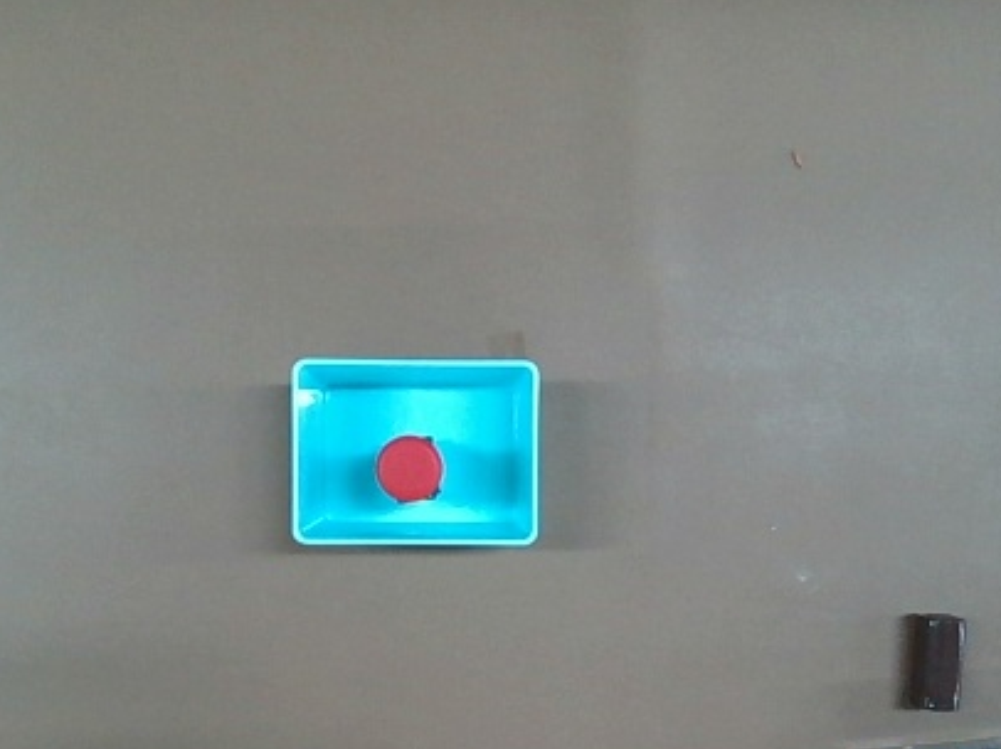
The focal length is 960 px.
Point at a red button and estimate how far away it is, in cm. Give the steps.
Location: (408, 461)
Endpoints: (378, 469), (442, 469)
Size in pixels = 442 - 378 = 64 px
Physical size ≈ 3.7 cm
Distance from the camera = focal length · physical size / size in pixels = 960 · 3.7 / 64 = 55.5 cm
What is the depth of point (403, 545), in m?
0.631
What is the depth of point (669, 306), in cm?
62.7
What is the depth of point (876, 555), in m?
0.635
